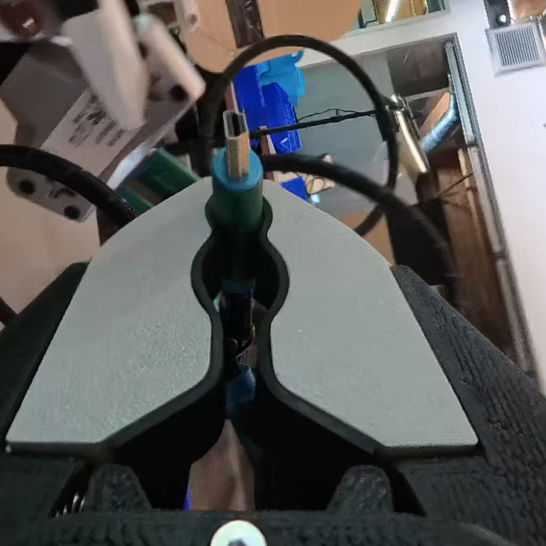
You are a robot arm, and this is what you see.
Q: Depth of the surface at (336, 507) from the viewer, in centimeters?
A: Approximately 6.2 cm.
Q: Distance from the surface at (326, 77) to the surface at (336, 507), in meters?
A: The distance is about 4.438 m.
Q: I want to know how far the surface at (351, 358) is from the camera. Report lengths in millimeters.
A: It's roughly 79 mm from the lens.
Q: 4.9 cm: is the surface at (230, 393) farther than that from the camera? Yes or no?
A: Yes
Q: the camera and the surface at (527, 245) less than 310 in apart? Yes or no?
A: Yes
